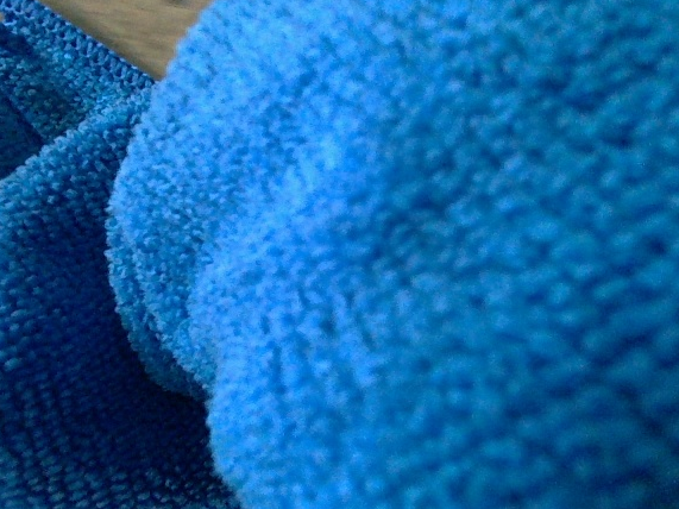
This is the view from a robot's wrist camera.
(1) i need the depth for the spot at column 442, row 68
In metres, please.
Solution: 0.074
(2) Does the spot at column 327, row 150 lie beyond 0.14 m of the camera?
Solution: No.
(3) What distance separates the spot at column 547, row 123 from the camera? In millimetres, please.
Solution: 70
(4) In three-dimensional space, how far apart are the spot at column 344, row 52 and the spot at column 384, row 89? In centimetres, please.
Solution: 1.0
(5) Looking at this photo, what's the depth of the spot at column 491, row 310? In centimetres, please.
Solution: 6.8
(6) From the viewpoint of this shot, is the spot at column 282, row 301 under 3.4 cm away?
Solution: No.
